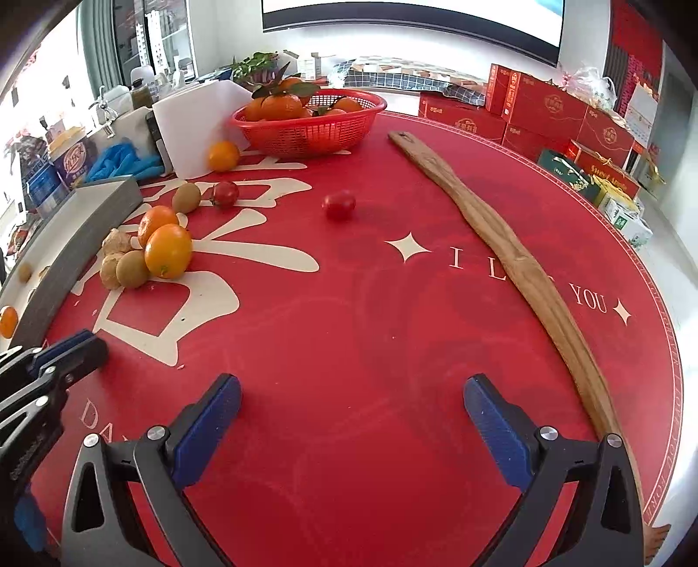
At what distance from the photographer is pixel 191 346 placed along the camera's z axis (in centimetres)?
12.4

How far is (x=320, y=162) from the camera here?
0.236 meters

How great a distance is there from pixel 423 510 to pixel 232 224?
0.682ft

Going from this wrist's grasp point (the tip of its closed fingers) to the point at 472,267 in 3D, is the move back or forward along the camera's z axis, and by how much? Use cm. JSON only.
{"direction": "forward", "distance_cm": 2.7}

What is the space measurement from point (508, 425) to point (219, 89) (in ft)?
1.123

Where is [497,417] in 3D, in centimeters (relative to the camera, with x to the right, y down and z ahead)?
(5.0, 4.1, 7.6)

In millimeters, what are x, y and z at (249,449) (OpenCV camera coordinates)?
(-44, 64, 96)

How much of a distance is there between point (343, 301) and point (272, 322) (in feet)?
0.125

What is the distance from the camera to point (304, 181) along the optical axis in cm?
21.4

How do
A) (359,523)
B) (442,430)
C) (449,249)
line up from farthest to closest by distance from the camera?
(449,249), (442,430), (359,523)

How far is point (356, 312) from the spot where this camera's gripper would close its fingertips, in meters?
0.030

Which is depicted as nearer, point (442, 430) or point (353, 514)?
point (353, 514)

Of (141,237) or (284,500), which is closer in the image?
(284,500)

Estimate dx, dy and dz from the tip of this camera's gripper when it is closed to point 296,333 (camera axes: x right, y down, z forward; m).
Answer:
(-0.028, -0.019, 0.001)

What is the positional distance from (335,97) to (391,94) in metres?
1.189

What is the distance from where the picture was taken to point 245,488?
0.281 feet

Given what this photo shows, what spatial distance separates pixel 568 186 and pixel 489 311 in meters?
0.294

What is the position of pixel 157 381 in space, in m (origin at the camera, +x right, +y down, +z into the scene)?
(-0.103, 0.044, 0.111)

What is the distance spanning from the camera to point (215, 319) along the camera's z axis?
0.439 ft

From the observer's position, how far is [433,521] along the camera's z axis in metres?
0.078

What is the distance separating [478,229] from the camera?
170 mm

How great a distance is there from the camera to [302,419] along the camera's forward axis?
0.346 ft

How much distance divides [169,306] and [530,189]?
34.1 cm

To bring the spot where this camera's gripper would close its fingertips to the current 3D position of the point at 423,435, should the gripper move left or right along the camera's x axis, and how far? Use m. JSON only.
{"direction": "right", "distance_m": 0.029}

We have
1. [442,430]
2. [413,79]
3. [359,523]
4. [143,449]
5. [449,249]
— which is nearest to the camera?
[143,449]

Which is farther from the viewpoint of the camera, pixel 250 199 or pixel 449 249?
pixel 250 199

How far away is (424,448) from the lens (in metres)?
0.098
